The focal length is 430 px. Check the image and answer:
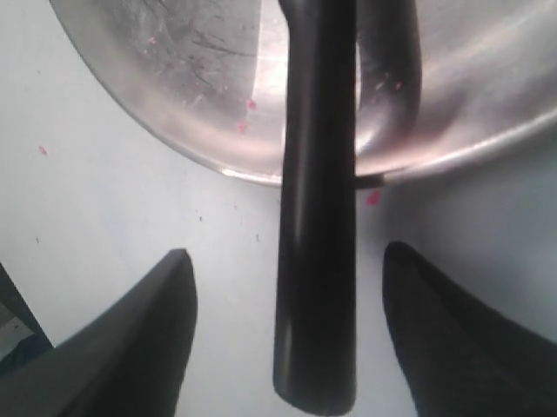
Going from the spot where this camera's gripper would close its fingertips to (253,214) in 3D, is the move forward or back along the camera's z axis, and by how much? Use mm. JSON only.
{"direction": "forward", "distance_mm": 37}

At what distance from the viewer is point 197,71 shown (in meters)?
0.147

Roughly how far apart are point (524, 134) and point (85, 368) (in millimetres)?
97

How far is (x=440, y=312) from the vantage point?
8.0 centimetres

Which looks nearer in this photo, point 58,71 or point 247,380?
point 247,380

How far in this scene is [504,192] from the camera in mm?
101

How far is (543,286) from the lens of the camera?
99 mm

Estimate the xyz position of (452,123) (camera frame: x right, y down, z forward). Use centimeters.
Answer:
(4.1, -1.5, 10.0)

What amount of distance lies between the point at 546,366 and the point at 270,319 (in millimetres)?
113

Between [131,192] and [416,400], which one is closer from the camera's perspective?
[416,400]

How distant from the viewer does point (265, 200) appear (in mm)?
153

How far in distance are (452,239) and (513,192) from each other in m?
0.019

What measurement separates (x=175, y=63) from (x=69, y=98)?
95mm

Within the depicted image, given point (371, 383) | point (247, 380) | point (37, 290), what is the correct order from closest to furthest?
point (371, 383), point (247, 380), point (37, 290)

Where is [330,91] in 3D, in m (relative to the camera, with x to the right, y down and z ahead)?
(0.012, -0.022, 0.098)

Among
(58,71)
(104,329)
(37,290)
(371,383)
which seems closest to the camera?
(104,329)

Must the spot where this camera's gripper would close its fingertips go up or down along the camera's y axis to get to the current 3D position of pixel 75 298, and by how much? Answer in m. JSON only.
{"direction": "down", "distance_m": 0.035}

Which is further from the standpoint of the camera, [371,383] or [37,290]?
[37,290]

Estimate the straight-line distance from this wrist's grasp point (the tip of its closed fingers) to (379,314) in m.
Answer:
0.035

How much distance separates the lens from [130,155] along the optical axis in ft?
0.645

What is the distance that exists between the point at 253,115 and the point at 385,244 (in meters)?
0.056

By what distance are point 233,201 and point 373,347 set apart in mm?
70

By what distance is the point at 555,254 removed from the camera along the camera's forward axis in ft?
0.318

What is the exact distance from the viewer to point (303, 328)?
3.85 inches

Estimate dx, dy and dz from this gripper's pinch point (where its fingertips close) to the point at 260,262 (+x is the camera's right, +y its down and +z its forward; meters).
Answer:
(-0.006, -0.003, 0.040)

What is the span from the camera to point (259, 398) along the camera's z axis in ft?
0.573

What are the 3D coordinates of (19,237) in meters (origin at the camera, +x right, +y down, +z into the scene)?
(-0.177, 0.035, 0.298)
